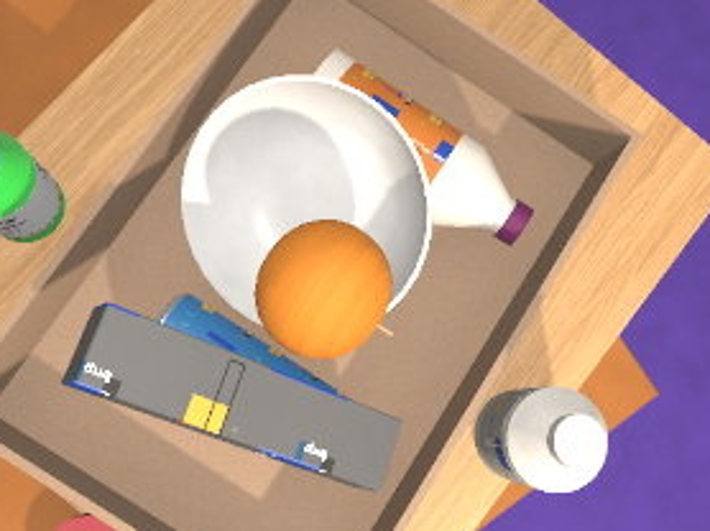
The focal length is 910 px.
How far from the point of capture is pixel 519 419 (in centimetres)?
52.9

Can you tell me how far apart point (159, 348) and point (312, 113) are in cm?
18.7

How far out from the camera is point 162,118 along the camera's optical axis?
1.830 ft

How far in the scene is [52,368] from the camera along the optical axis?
599mm

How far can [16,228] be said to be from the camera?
22.44 inches

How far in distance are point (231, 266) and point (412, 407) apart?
154 millimetres

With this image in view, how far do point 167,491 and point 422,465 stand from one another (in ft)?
0.546

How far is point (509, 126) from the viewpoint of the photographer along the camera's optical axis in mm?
654

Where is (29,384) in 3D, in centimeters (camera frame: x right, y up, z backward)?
(-20.8, -7.6, -59.7)

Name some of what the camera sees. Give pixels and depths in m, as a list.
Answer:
- bottle (542, 437): 0.512 m
- bowl (297, 177): 0.600 m

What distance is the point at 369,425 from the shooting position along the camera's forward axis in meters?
0.525

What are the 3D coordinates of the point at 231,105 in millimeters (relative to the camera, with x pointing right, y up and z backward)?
(-75, 98, -559)

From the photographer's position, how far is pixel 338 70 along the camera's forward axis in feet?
1.918

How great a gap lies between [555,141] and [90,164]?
1.074 ft

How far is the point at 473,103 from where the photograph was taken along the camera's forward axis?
2.145ft
